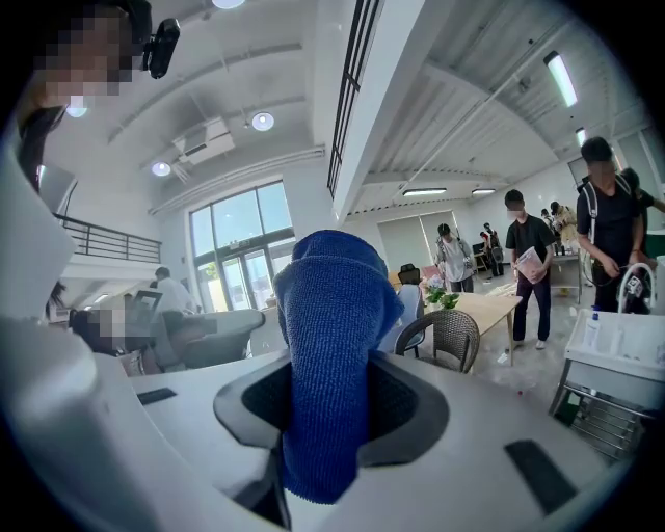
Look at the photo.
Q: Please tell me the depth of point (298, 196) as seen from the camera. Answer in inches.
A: ~169.4in
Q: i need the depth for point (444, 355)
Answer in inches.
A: ~33.3in
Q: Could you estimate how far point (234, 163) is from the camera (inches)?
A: ~142.9in
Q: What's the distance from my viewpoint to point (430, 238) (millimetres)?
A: ~4810mm
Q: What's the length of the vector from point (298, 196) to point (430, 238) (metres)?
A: ~4.516m
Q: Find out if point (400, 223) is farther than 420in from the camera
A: No
